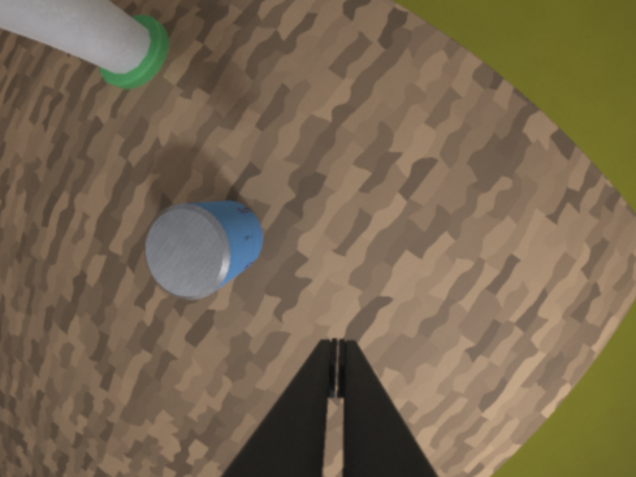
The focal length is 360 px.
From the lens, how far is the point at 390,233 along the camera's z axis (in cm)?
34.8

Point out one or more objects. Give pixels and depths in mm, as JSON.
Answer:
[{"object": "can", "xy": [200, 246], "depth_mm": 252}]

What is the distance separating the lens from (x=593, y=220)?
0.325 m

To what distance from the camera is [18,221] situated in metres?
0.388

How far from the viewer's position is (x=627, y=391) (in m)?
0.983

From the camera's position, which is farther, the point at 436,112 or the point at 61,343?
the point at 61,343

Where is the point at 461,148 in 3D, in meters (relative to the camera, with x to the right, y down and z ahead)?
(0.142, -0.091, 0.332)

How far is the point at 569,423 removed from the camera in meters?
1.019

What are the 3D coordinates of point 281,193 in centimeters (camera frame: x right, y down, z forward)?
(-3.6, -4.5, 35.3)

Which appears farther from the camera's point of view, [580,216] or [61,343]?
[61,343]

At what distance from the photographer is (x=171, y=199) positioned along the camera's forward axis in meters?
0.363

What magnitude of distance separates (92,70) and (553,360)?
668 millimetres

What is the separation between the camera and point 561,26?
2.839 ft

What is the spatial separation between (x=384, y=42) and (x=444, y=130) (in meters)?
0.111

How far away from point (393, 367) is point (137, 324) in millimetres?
303

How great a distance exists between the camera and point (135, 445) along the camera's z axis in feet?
1.353

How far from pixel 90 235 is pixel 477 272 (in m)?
0.447
